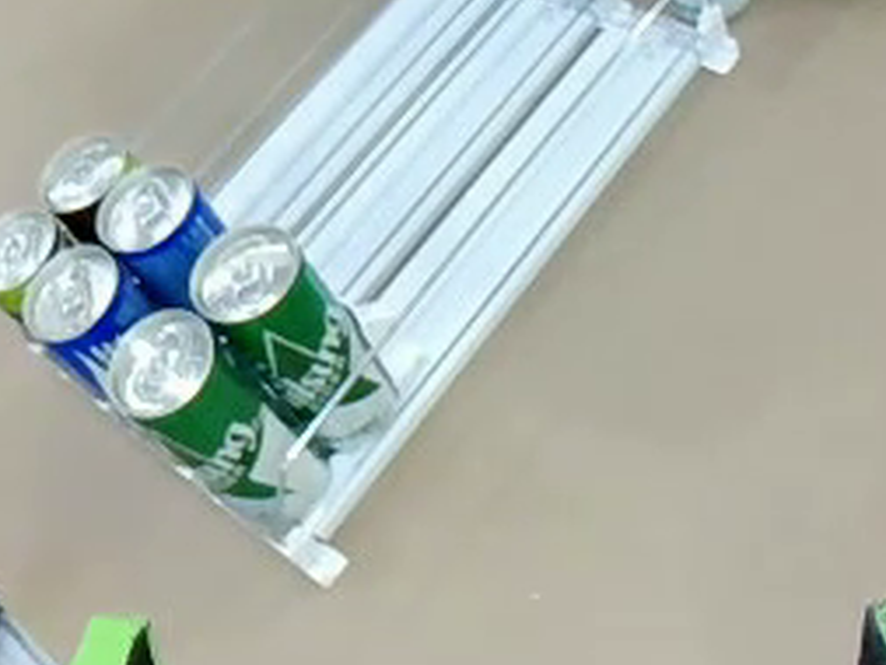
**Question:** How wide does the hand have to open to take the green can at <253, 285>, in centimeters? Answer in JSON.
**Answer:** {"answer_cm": 5.0}

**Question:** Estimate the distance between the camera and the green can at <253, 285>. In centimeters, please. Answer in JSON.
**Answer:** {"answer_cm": 54.0}

